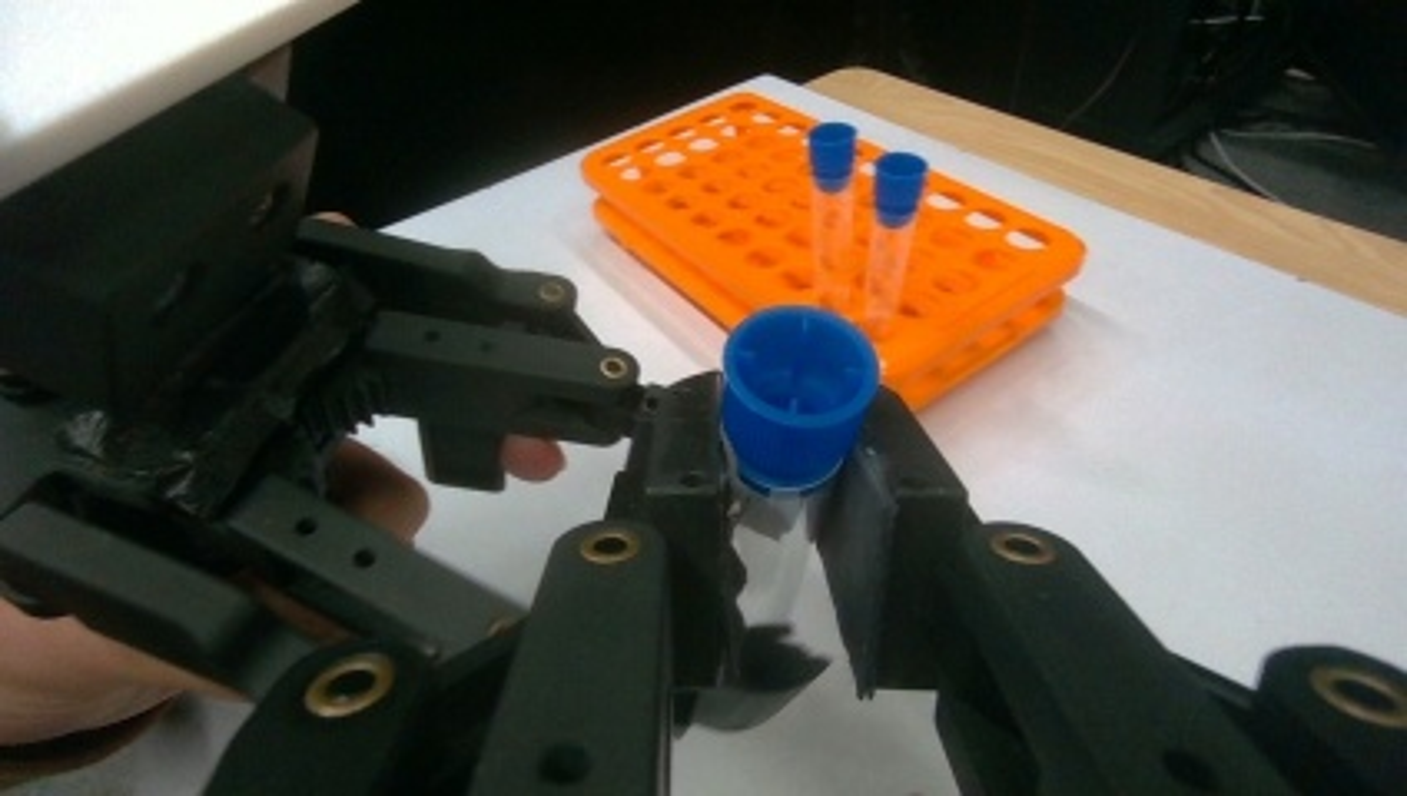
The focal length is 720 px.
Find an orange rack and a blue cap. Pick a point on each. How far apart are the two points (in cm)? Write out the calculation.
Orange rack: pixel (701, 180), depth ~ 37.3 cm
Blue cap: pixel (798, 356), depth ~ 8.9 cm
Difference across the image ~ 10.9 cm
Depth difference = 37.3 - 8.9 = 28.4 cm
Straight-line distance = sqrt(difference across the image**2 + depth difference**2) = sqrt(10.9**2 + 28.4**2) = 30.4 cm
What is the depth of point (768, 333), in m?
0.09
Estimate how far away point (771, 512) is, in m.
0.09
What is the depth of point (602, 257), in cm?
41.8
